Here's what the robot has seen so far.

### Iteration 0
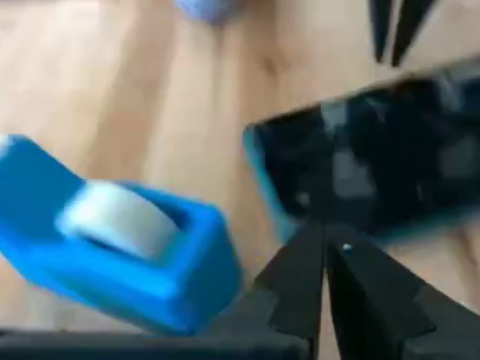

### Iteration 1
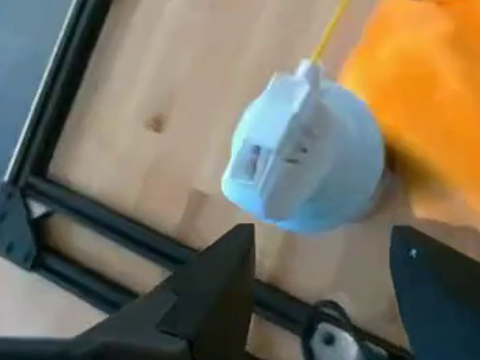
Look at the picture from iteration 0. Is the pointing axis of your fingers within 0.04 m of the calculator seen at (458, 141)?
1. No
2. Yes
1
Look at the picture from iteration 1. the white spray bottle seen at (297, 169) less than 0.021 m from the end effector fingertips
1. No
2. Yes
1
